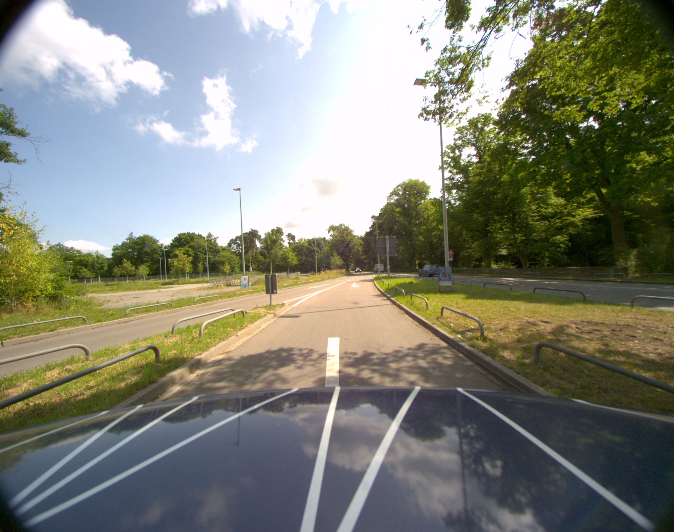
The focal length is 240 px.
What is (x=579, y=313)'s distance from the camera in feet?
20.2

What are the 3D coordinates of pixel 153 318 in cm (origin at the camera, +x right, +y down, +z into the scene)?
(-744, 200, 952)

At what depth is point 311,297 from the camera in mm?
13889

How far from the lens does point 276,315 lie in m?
7.89

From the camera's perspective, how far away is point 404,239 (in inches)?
2132

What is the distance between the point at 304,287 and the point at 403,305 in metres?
13.3

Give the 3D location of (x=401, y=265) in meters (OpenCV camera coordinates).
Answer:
(17.87, -0.88, 66.96)

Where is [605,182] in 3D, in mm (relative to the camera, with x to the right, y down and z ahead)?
(21124, -6827, 18688)

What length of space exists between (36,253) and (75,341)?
287 inches

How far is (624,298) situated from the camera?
29.5 ft

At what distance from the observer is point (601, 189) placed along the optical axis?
17465mm

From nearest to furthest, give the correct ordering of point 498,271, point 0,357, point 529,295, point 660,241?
point 0,357 → point 529,295 → point 660,241 → point 498,271

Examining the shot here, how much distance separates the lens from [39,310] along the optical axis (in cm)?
1055

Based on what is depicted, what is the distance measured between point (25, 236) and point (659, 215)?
52139 millimetres

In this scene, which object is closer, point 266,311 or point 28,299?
point 266,311

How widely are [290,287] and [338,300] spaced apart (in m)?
9.53

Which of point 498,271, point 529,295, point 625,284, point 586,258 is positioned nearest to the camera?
point 529,295

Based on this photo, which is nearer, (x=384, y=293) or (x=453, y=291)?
(x=453, y=291)

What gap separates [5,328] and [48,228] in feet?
18.3

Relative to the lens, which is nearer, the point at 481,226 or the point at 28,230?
the point at 28,230

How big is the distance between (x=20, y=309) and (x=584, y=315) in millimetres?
20917

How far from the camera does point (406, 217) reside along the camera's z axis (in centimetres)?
5398

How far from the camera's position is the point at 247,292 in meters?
16.0
